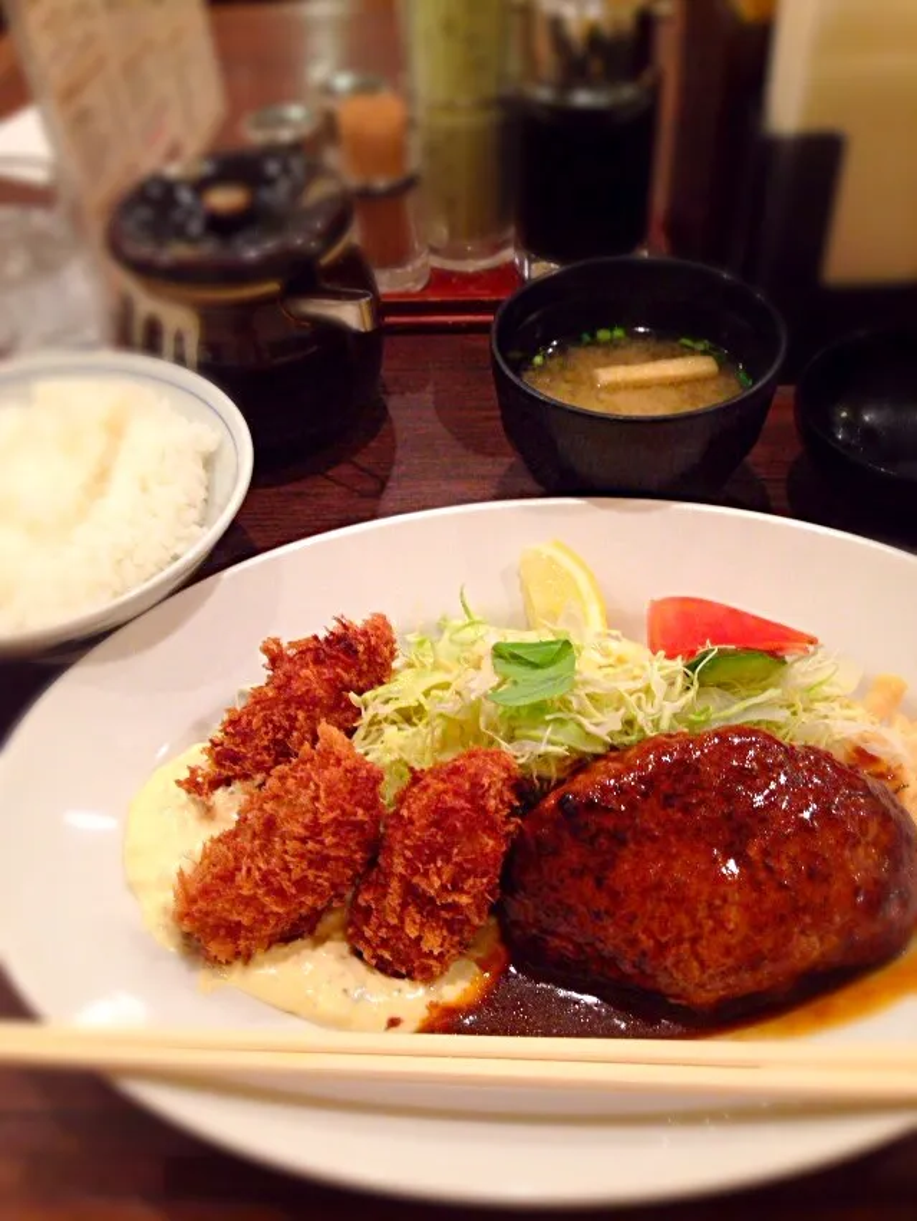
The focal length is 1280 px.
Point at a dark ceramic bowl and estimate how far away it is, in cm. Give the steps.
Location: (635, 438)
Edge pixels: (497, 395), (784, 352)
Span in the image = sqrt((784 - 497)^2 + (395 - 352)^2) = 290 px
True span: about 10.4 cm
Distance = focal length * true span / span in the image = 1280 * 10.4 / 290 = 45.9 cm
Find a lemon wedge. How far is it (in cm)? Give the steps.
Location: (560, 590)
Edge pixels: (528, 547), (593, 633)
Span in the image = sqrt((593 - 528)^2 + (633 - 547)^2) = 108 px
True span: about 3.6 cm
Distance = focal length * true span / span in the image = 1280 * 3.6 / 108 = 42.7 cm
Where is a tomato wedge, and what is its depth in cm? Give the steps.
Location: (716, 629)
Edge pixels: (646, 621), (817, 640)
Span in the image = sqrt((817 - 646)^2 + (640 - 621)^2) = 172 px
True span: about 5.7 cm
Distance = focal length * true span / span in the image = 1280 * 5.7 / 172 = 42.4 cm
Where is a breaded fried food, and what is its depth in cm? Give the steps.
Location: (283, 854)
Edge pixels: (200, 949), (366, 759)
Span in the image = sqrt((366 - 200)^2 + (949 - 759)^2) = 252 px
True span: about 7.3 cm
Distance = focal length * true span / span in the image = 1280 * 7.3 / 252 = 37.1 cm
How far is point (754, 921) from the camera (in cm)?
34.7
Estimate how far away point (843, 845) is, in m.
0.354
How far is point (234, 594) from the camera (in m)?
0.425
